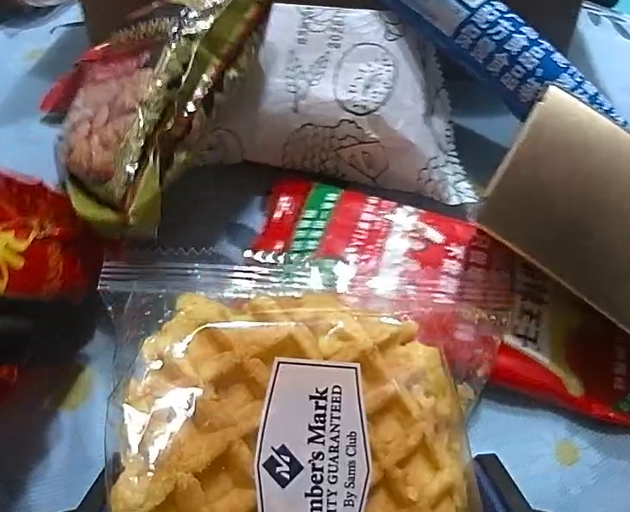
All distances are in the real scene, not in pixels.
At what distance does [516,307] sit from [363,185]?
6.6 centimetres

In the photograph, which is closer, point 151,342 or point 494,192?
point 151,342

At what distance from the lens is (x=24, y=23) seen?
0.931 ft

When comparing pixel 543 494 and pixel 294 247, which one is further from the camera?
pixel 294 247

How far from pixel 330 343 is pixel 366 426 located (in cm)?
1.8

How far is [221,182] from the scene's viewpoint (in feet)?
0.612

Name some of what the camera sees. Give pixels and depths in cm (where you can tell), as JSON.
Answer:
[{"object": "clear waffle pack", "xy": [291, 487]}, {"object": "white pouch", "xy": [350, 100], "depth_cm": 16.6}, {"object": "red-green packet", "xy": [563, 383], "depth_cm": 13.4}]

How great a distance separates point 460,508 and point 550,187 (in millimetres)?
81

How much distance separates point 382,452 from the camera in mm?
96

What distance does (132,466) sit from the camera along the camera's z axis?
0.086 m

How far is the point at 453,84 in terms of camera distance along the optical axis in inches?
8.86

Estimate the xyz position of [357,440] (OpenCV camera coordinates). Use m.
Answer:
(0.008, 0.034, 0.095)

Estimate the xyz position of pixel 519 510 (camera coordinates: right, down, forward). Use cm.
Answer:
(3.8, 4.5, 8.3)

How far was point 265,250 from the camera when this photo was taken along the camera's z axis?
6.35 inches

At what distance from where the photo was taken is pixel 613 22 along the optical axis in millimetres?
284

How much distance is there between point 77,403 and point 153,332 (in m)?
0.051

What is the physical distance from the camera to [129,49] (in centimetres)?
14.8

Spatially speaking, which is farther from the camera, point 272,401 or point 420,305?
point 420,305
